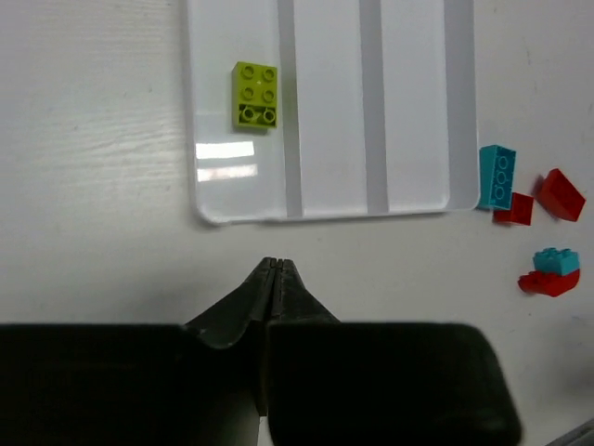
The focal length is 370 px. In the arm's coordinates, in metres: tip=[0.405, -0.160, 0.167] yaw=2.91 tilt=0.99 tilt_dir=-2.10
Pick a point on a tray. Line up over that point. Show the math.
Tray: pixel (374, 138)
Going straight down, the gripper lands at: (208, 254)
Gap right in the image ≈ 0.150 m
Gap up in the image ≈ 0.104 m
Image right, in the arm's axes = (cos(yaw), sin(yaw)) = (cos(2.91), sin(2.91)) = (-0.973, 0.230)
Image up, in the arm's axes = (-sin(yaw), cos(yaw)) = (-0.230, -0.973)
Move = gap right · image right + gap up · image up = 0.150 · (-0.973, 0.230) + 0.104 · (-0.230, -0.973) = (-0.170, -0.067) m
New position = tip + move = (0.405, -0.160) + (-0.170, -0.067) = (0.235, -0.227) m
Length of the move = √((-0.170)² + (-0.067)²) = 0.183 m
Lined up before moving (within 0.02 m)? 0.183 ≥ 0.02, so no
